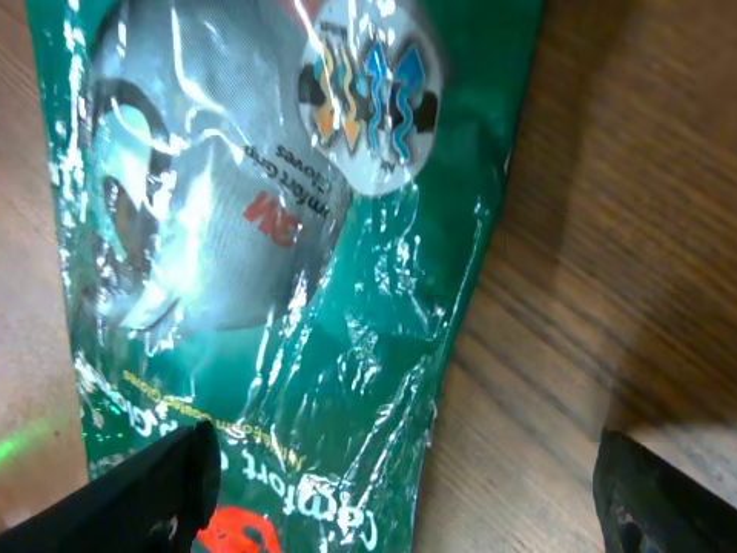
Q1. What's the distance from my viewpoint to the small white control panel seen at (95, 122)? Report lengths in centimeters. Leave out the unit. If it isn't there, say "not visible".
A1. not visible

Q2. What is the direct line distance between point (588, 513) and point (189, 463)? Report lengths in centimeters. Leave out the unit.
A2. 8.4

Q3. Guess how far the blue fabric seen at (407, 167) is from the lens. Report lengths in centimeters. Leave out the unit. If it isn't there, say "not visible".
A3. not visible

